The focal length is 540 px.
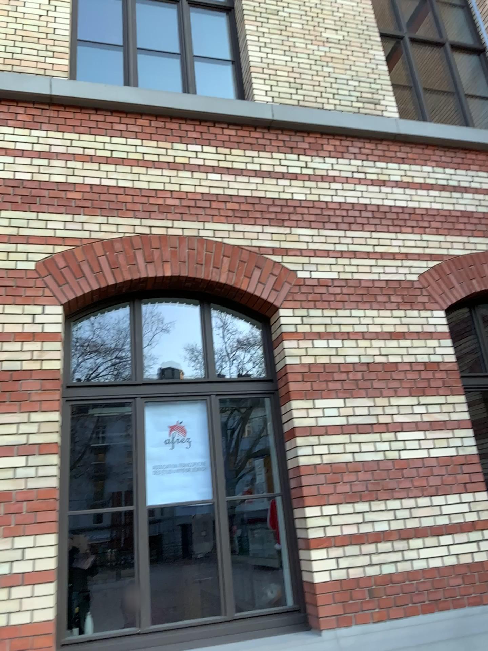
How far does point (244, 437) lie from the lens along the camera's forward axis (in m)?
4.27

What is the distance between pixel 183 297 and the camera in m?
4.47

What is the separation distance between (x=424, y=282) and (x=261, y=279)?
4.93ft

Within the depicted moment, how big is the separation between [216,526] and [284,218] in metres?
2.59

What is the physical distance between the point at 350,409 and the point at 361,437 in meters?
0.23

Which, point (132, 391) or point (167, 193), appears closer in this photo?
point (132, 391)

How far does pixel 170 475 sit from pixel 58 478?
86 centimetres

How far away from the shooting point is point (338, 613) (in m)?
3.69

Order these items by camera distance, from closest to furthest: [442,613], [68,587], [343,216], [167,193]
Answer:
[68,587]
[442,613]
[167,193]
[343,216]

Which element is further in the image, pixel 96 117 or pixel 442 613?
pixel 96 117

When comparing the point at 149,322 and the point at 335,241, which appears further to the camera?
the point at 335,241

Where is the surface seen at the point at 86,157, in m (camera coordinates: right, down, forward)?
(-1.30, -1.33, 4.48)

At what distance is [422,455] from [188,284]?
2294 mm

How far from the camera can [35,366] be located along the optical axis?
3.77 meters

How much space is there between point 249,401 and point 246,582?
4.32 ft

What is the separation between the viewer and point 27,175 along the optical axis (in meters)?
4.28

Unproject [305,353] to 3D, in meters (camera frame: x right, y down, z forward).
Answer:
(0.50, 0.28, 4.33)

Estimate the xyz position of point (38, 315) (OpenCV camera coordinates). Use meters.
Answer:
(-1.48, -0.02, 3.90)

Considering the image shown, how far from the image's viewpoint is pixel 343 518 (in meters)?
3.94

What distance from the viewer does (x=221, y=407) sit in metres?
4.27

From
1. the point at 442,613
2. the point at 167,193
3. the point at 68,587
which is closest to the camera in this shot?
the point at 68,587

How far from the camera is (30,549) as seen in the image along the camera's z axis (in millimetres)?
3355

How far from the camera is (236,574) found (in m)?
3.91
